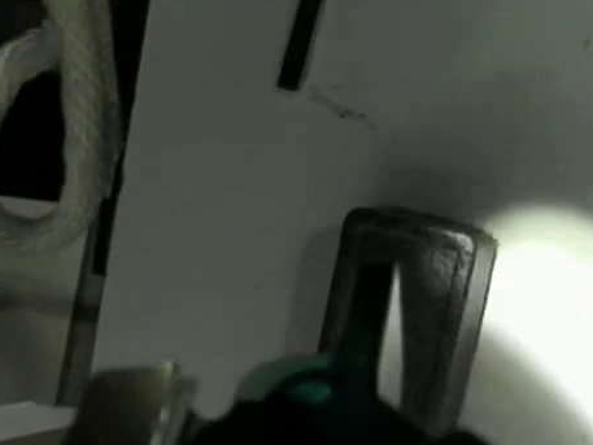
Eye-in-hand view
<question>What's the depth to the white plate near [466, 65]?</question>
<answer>13.7 inches</answer>
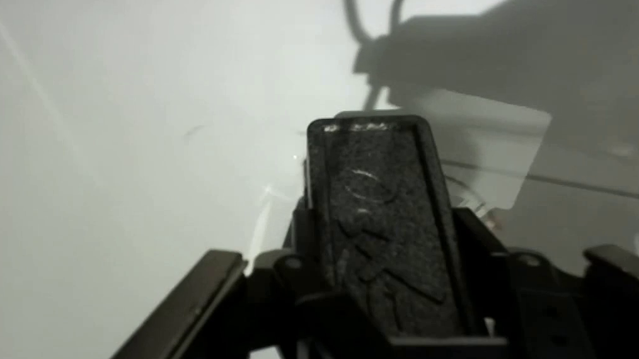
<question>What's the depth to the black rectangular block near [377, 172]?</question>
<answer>6.5 inches</answer>
